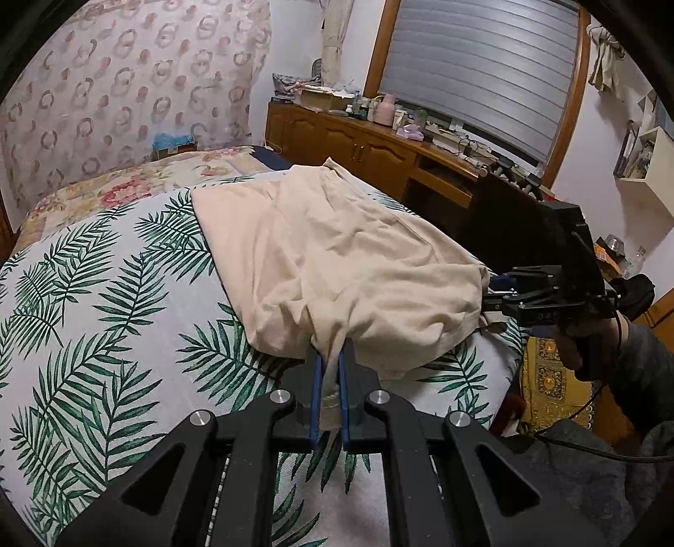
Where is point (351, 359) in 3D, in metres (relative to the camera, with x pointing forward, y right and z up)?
(0.108, 0.009, -0.033)

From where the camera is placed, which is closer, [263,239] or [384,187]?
[263,239]

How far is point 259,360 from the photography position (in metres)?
0.181

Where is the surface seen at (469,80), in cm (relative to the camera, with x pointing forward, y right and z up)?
(113.4, 91.8, 133.9)

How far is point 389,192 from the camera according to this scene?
1432 mm

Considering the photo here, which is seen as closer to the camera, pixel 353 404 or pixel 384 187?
pixel 353 404

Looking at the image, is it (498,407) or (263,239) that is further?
(263,239)

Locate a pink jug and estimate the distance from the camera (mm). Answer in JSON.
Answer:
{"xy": [386, 110], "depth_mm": 1484}

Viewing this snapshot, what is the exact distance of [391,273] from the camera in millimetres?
216

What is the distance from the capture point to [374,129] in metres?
1.384

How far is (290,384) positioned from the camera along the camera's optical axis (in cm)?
9.3

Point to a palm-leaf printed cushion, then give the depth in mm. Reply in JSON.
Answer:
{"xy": [105, 303], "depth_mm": 173}

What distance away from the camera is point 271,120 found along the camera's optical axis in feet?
6.406

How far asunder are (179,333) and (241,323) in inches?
2.07

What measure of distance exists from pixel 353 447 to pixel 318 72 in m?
2.591

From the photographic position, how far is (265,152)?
1.361 m

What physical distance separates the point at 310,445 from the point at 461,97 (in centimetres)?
195.9

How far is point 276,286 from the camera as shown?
7.89 inches

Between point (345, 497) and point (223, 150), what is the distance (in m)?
1.620
